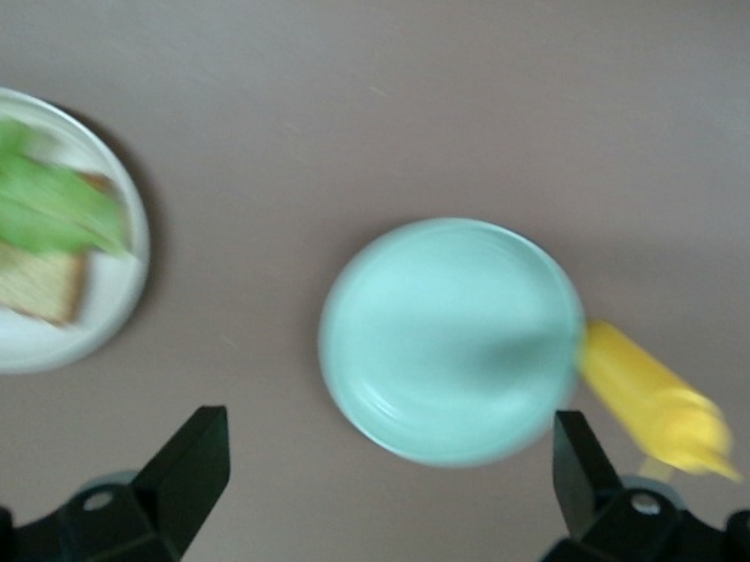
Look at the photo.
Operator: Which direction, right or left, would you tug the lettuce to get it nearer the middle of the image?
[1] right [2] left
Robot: [1]
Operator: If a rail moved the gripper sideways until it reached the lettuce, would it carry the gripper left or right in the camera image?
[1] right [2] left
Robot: [2]
